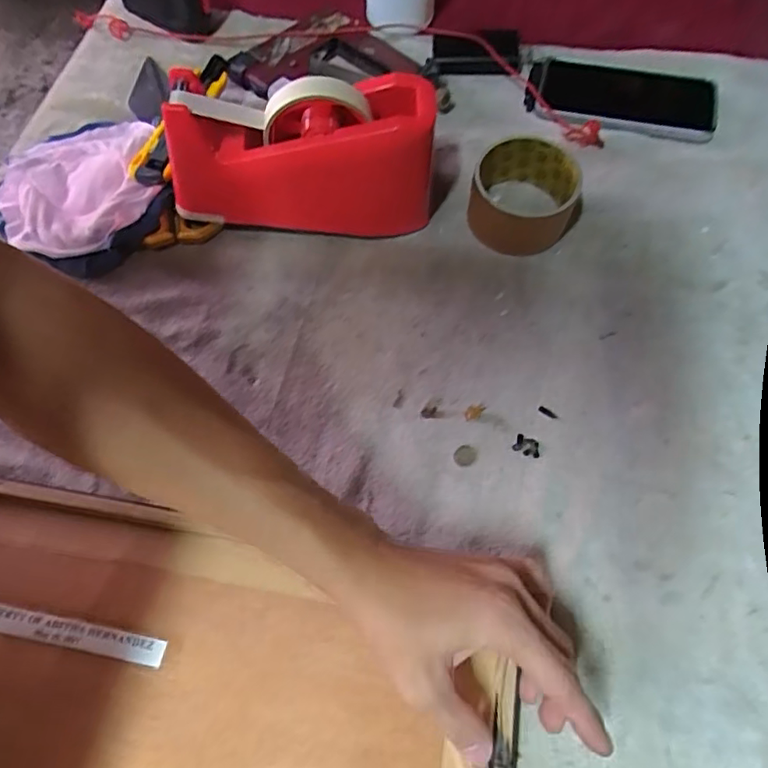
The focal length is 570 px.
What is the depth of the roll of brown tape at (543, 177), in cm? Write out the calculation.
Opposite edges: (524, 136), (524, 256)
True size ~ 9.7 cm
Size in the image = 256 - 136 = 120 px
Distance = focal length * true size / size in the image = 570 * 9.7 / 120 = 46.1 cm
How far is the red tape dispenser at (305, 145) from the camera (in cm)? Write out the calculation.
Opposite edges: (173, 180), (433, 150)
True size ~ 20.4 cm
Size in the image = sqrt((433 - 173)**2 + (180 - 150)**2) = 262 px
Distance = focal length * true size / size in the image = 570 * 20.4 / 262 = 44.4 cm
